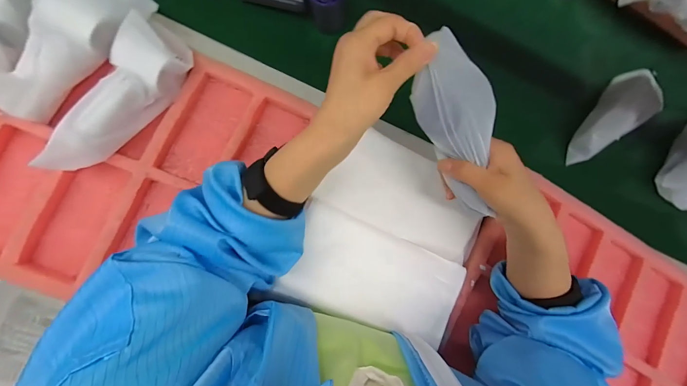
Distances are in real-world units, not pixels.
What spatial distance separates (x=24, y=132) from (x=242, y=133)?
0.815 ft

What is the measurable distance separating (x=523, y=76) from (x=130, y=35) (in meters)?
0.592

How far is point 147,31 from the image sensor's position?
0.332 metres

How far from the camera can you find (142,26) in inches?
12.97

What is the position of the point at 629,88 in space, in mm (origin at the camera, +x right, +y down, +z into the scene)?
(431, -158, 446)

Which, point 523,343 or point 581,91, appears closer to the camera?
point 523,343

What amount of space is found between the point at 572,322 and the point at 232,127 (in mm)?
459

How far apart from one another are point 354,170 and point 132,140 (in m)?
0.278

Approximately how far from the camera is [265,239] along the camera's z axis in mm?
295

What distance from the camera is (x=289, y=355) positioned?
22.3cm

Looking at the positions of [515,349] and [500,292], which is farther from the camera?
[500,292]

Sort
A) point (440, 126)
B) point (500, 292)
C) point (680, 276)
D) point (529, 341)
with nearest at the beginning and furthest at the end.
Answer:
point (440, 126) < point (529, 341) < point (500, 292) < point (680, 276)

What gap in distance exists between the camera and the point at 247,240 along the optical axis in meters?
0.279

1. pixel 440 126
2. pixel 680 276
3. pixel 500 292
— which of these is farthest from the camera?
pixel 680 276

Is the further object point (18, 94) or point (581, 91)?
point (581, 91)

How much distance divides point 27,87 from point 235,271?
307mm

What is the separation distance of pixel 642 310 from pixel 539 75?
410 mm

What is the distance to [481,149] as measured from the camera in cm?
29.5

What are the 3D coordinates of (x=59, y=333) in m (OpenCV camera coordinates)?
(-0.189, 0.094, 0.198)

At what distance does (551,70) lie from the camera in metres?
0.504

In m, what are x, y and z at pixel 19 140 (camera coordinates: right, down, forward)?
(-0.380, -0.061, 0.349)

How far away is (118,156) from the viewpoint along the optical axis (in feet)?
1.163

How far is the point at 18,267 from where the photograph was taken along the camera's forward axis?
13.02 inches
